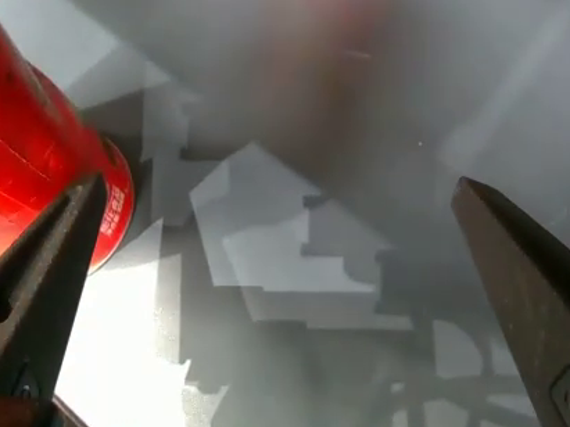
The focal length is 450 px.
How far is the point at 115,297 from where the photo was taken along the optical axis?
0.586 feet

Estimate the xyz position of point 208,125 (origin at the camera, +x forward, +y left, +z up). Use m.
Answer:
(0.204, 0.035, 0.040)

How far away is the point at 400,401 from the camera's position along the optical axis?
0.18 metres

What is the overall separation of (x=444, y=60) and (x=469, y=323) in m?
0.12

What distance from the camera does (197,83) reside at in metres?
0.21

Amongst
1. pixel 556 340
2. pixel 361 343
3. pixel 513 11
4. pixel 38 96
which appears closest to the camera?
pixel 556 340

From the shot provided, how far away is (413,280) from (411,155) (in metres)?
0.06

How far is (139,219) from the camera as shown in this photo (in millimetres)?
189

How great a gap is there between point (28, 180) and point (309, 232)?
0.379 feet

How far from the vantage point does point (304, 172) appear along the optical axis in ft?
0.66

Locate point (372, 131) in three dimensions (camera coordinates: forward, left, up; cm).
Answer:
(20.9, -3.9, 3.8)

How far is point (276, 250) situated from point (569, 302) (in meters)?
0.12

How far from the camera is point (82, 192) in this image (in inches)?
4.11

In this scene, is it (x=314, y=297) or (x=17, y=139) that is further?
(x=314, y=297)

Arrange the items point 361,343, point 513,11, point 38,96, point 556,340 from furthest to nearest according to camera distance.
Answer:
1. point 513,11
2. point 361,343
3. point 38,96
4. point 556,340

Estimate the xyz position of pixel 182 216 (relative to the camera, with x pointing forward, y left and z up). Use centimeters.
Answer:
(19.0, 4.4, -0.1)

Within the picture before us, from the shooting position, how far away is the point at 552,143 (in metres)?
0.21

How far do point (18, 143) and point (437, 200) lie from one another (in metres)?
0.16

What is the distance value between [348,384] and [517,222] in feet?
0.33

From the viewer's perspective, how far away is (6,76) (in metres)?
0.09

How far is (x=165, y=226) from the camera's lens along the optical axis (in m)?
0.19

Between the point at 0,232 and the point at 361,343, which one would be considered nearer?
the point at 0,232
